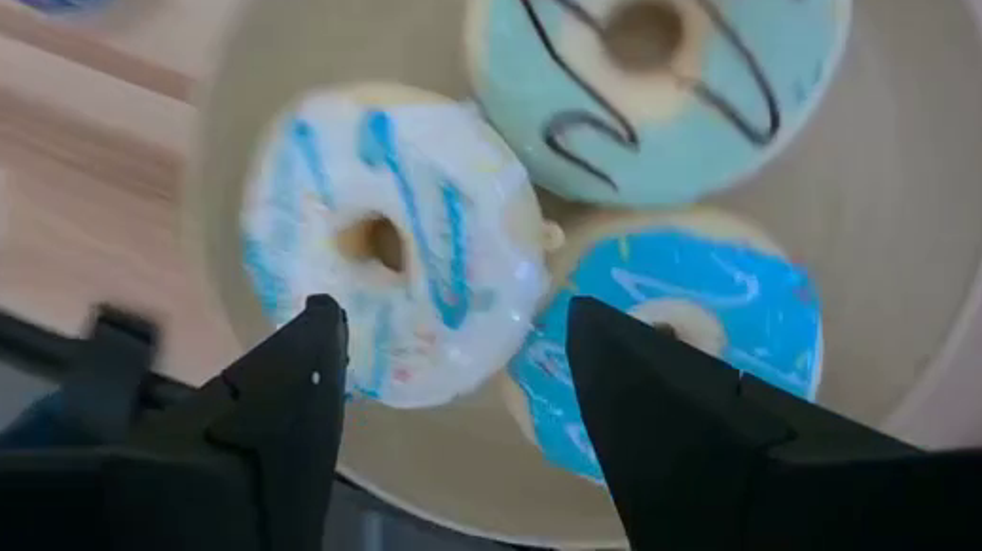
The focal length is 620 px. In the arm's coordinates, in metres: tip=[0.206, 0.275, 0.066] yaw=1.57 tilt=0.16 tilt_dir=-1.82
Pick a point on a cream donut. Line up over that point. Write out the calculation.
Cream donut: pixel (383, 245)
Going straight down, the gripper lands at: (467, 260)
Offset right in the image: about -0.022 m
Offset up in the image: about -0.004 m
Image right, in the arm's axes = (cos(yaw), sin(yaw)) = (cos(1.57), sin(1.57)) = (0.001, 1.000)
Image up, in the arm's axes = (-sin(yaw), cos(yaw)) = (-1.000, 0.001)
Move = offset right * image right + offset up * image up = -0.022 * (0.001, 1.000) + (-0.004) * (-1.000, 0.001) = (0.004, -0.022) m
New position = tip + move = (0.206, 0.275) + (0.004, -0.022) = (0.210, 0.253) m
Distance to move = sqrt(0.004^2 + (-0.022)^2) = 0.022 m
Lined up before moving (within 0.02 m)? 0.022 >= 0.02, so no
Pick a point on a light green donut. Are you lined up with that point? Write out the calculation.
Light green donut: pixel (656, 31)
Going straight down, the gripper lands at: (467, 260)
Offset right in the image: about 0.040 m
Offset up in the image: about 0.048 m
Image right, in the arm's axes = (cos(yaw), sin(yaw)) = (cos(1.57), sin(1.57)) = (0.001, 1.000)
Image up, in the arm's axes = (-sin(yaw), cos(yaw)) = (-1.000, 0.001)
Move = offset right * image right + offset up * image up = 0.040 * (0.001, 1.000) + 0.048 * (-1.000, 0.001) = (-0.048, 0.040) m
New position = tip + move = (0.206, 0.275) + (-0.048, 0.040) = (0.158, 0.315) m
Distance to move = sqrt((-0.048)^2 + 0.040^2) = 0.062 m
Lined up (within 0.02 m)? 0.062 >= 0.02, so no
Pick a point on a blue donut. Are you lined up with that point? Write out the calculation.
Blue donut: pixel (759, 313)
Going straight down, the gripper lands at: (467, 260)
Offset right in the image: about 0.068 m
Offset up in the image: about -0.016 m
Image right, in the arm's axes = (cos(yaw), sin(yaw)) = (cos(1.57), sin(1.57)) = (0.001, 1.000)
Image up, in the arm's axes = (-sin(yaw), cos(yaw)) = (-1.000, 0.001)
Move = offset right * image right + offset up * image up = 0.068 * (0.001, 1.000) + (-0.016) * (-1.000, 0.001) = (0.016, 0.068) m
New position = tip + move = (0.206, 0.275) + (0.016, 0.068) = (0.222, 0.343) m
Distance to move = sqrt(0.016^2 + 0.068^2) = 0.070 m
Lined up (within 0.02 m)? 0.070 >= 0.02, so no
